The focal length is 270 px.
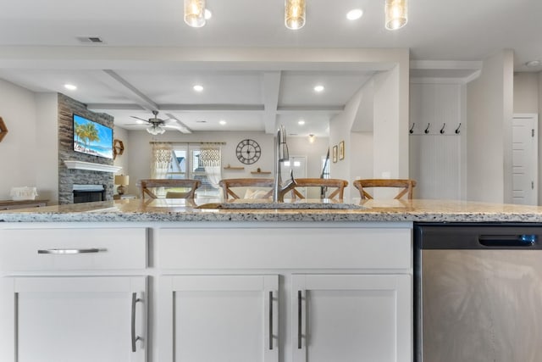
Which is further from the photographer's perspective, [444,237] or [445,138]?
[445,138]

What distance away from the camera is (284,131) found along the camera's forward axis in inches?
52.1

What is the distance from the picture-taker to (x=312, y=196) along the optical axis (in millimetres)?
7898

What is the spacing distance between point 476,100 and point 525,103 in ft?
3.00

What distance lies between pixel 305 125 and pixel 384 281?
619cm

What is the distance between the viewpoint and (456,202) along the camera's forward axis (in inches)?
56.1

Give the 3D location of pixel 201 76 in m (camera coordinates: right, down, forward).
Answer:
(-1.02, -1.52, 3.88)

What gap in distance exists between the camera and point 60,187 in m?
4.64

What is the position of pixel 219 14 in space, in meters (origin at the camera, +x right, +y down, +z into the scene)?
(-0.48, -1.55, 2.47)

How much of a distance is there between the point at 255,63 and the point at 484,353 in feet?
10.1

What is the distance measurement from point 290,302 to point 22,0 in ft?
10.5

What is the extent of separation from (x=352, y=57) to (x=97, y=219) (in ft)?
10.1

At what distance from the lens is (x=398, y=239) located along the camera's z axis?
0.87 metres

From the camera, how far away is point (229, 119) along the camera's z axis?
626 centimetres

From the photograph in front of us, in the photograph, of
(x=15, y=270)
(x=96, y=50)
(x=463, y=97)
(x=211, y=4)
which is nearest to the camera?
(x=15, y=270)

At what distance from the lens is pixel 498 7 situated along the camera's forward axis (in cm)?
240

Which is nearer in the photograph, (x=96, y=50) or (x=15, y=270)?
(x=15, y=270)

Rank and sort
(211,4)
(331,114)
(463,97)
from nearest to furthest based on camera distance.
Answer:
1. (211,4)
2. (463,97)
3. (331,114)

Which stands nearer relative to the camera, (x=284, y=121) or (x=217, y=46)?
(x=217, y=46)

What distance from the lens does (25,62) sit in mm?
2998

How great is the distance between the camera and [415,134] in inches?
154

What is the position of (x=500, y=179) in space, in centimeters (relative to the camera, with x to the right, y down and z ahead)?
(277, -2, 320)

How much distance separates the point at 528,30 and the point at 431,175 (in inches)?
74.6
